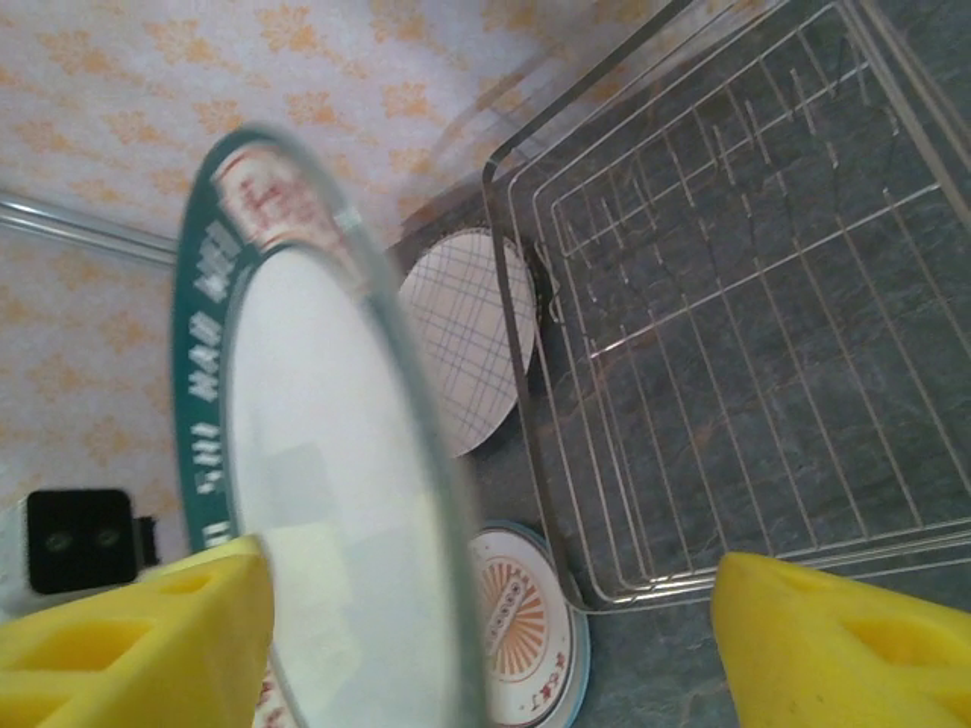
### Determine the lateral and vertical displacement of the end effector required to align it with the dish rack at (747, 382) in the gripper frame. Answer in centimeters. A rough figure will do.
20 centimeters right and 14 centimeters down

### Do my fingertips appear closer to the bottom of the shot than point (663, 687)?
no

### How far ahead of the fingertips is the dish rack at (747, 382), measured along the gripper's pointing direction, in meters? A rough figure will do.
0.33 meters

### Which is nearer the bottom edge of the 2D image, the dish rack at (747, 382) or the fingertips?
the fingertips

